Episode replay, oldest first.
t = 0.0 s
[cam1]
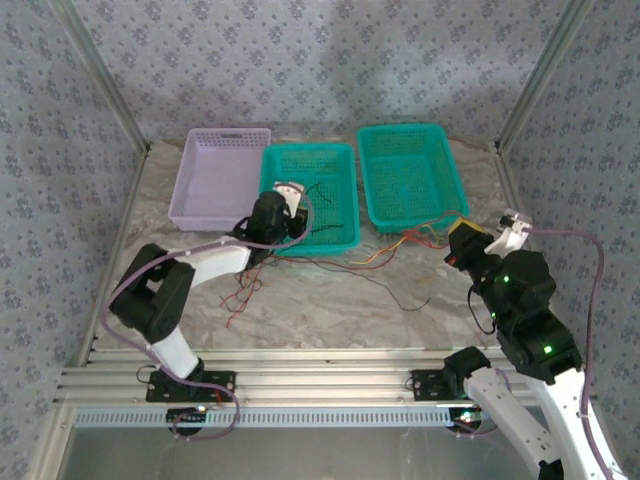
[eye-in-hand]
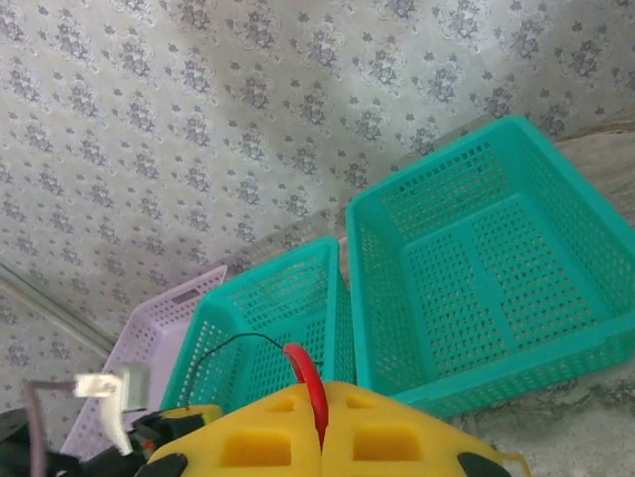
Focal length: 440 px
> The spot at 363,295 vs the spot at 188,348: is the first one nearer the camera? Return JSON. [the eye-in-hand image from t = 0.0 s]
{"estimate": true}
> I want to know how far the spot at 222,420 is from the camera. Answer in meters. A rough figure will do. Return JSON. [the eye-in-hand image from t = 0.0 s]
{"estimate_m": 0.08}
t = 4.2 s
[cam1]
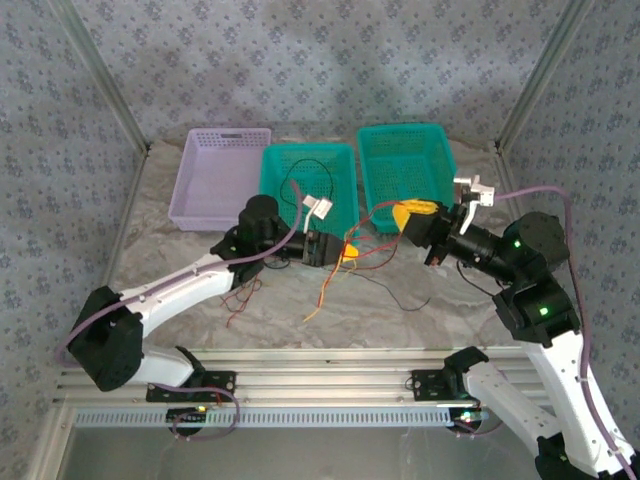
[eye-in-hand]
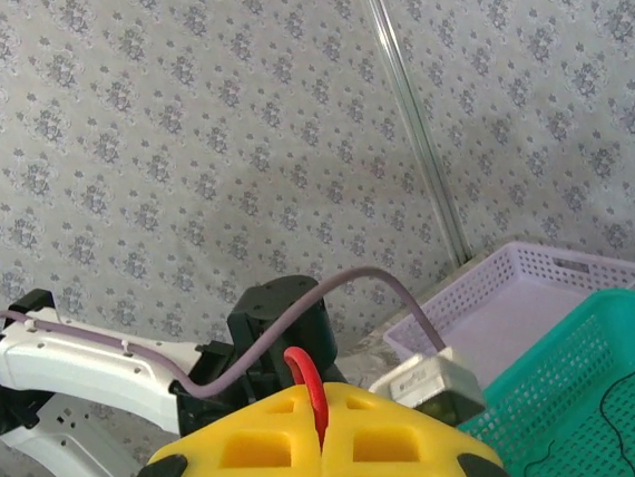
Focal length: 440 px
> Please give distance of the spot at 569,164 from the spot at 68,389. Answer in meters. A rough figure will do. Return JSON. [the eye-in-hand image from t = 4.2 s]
{"estimate_m": 0.76}
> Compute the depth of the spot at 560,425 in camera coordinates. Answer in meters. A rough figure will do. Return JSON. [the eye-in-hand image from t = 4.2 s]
{"estimate_m": 0.55}
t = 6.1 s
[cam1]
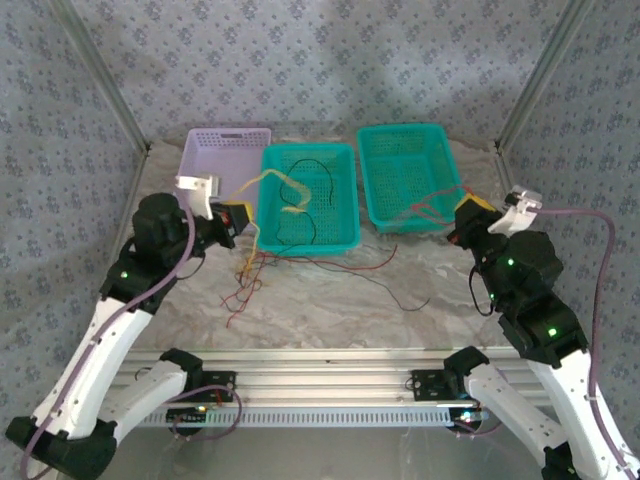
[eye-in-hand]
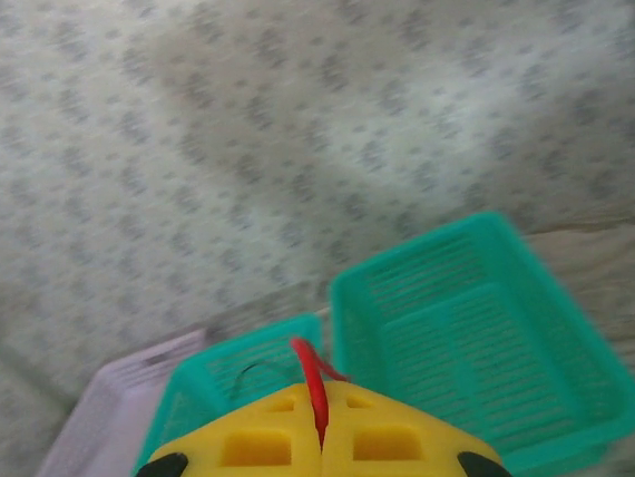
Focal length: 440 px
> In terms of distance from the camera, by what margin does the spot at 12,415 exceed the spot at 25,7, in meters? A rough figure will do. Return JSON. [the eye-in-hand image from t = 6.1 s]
{"estimate_m": 0.31}
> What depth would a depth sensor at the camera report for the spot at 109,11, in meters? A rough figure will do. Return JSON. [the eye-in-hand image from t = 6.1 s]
{"estimate_m": 0.55}
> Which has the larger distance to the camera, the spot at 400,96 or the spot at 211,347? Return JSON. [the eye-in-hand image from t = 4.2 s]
{"estimate": "spot at 400,96"}
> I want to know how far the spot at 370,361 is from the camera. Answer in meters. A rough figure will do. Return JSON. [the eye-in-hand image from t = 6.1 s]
{"estimate_m": 0.58}
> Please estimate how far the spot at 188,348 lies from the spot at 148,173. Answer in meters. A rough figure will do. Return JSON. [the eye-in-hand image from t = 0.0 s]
{"estimate_m": 0.30}
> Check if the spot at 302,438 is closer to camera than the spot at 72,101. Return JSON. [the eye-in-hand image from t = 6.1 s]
{"estimate": true}
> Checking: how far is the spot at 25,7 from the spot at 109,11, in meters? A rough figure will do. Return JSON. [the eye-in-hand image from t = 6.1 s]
{"estimate_m": 0.11}
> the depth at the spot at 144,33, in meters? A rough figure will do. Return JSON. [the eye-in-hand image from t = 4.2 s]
{"estimate_m": 0.71}
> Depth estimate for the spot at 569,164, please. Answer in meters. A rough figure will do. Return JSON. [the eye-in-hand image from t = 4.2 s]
{"estimate_m": 0.71}
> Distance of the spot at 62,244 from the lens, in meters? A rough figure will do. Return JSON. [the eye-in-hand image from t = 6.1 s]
{"estimate_m": 0.74}
